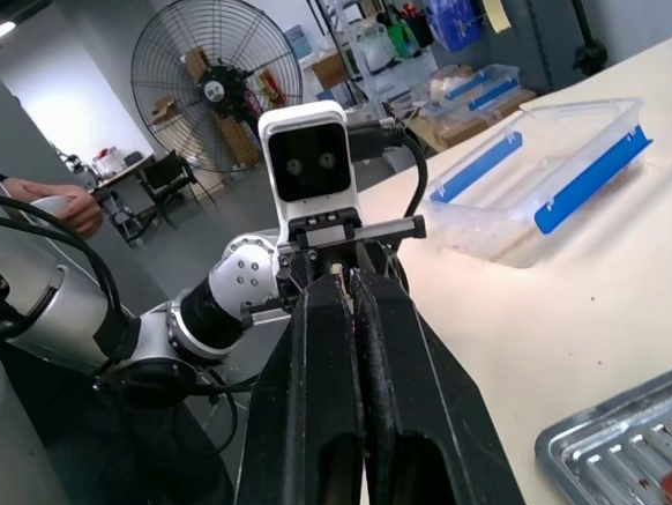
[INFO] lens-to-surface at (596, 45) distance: 36.1 inches
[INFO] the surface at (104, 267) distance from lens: 13.2 inches
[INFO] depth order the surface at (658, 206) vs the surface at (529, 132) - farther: The surface at (529, 132)
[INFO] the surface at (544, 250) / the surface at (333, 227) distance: 10.6 inches
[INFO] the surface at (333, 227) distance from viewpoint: 9.1 inches
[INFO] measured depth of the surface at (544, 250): 16.5 inches
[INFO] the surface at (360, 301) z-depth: 3.2 inches
